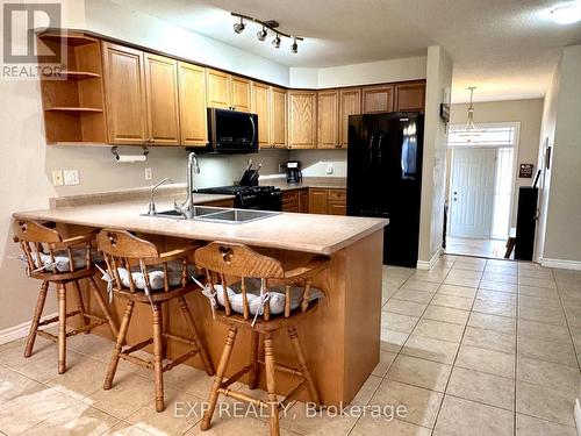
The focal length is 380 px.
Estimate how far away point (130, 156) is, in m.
3.355
